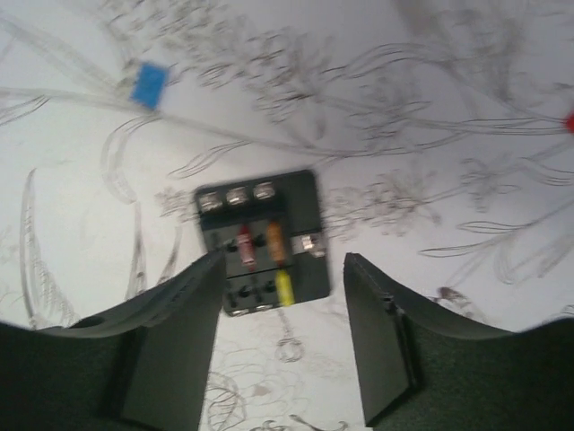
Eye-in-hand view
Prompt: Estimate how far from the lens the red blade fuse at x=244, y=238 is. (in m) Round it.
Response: The estimated depth of the red blade fuse at x=244, y=238 from the camera is 0.19 m.

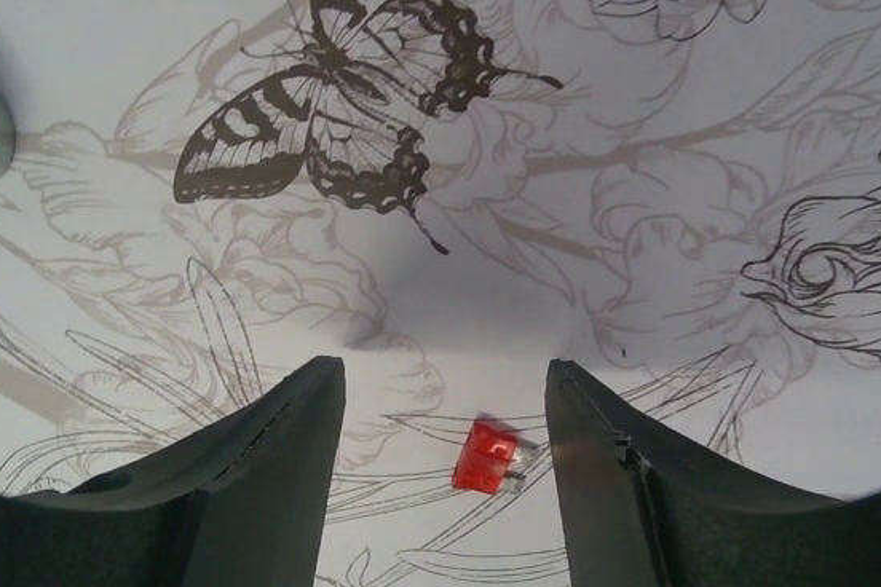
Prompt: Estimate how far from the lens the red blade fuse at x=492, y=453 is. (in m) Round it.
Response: The estimated depth of the red blade fuse at x=492, y=453 from the camera is 0.17 m.

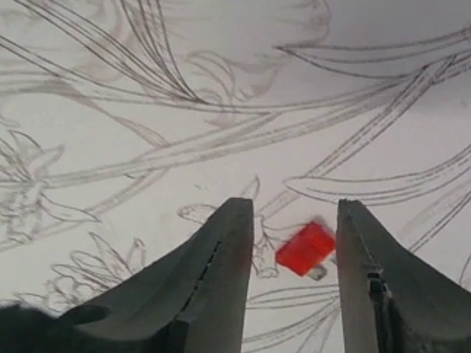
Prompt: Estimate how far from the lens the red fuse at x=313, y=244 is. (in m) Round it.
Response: The estimated depth of the red fuse at x=313, y=244 from the camera is 0.19 m.

